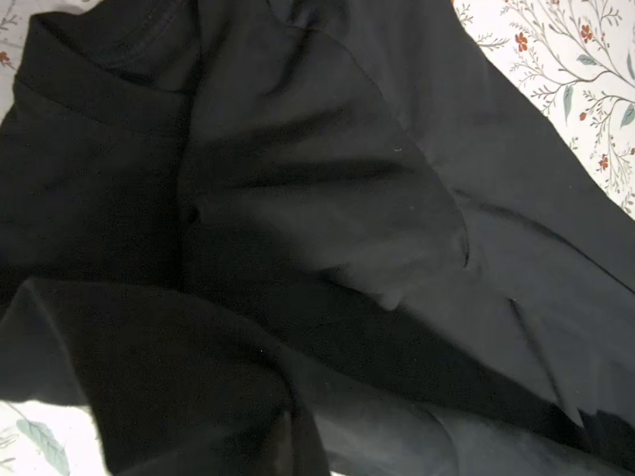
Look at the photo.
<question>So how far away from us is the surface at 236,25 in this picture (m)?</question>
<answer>0.183 metres</answer>
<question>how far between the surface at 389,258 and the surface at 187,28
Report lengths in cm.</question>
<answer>14.9 centimetres</answer>
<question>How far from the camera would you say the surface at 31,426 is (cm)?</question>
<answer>16.2 centimetres</answer>
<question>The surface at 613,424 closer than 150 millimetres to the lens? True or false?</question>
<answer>false</answer>
